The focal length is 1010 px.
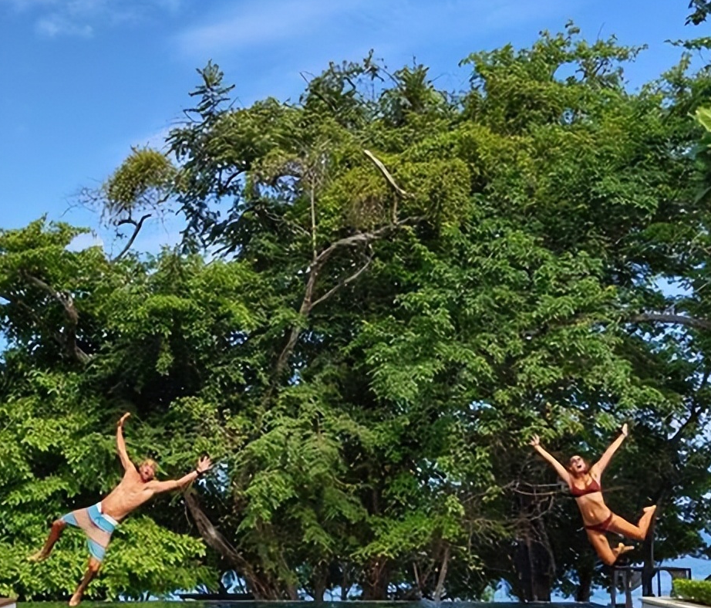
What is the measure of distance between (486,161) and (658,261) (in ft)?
11.4

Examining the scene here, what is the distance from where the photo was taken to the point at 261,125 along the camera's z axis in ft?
62.5

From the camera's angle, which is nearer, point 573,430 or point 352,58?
point 573,430

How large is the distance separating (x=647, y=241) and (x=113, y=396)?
387 inches

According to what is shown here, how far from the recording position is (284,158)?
17.9 meters

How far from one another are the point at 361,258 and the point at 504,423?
4541 mm

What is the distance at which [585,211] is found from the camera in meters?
17.1

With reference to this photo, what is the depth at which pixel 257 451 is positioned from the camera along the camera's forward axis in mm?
16184

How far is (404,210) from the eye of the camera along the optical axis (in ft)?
57.9

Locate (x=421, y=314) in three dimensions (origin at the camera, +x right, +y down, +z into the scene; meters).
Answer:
(1.08, 0.17, 16.48)

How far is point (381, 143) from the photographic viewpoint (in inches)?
773

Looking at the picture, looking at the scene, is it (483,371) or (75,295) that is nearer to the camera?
(483,371)

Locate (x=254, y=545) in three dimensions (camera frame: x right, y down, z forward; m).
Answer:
(-1.78, 4.27, 17.75)

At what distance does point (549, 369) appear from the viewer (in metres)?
15.3

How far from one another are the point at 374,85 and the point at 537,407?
28.1 feet

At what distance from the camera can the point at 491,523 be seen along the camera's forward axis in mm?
17027

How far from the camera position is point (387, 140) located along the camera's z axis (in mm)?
19562

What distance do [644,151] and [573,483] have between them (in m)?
7.54

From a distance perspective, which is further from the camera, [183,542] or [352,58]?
[352,58]

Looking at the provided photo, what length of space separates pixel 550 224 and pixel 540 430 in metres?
3.86

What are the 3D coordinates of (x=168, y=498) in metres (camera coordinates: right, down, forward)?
(-3.41, 3.54, 18.39)
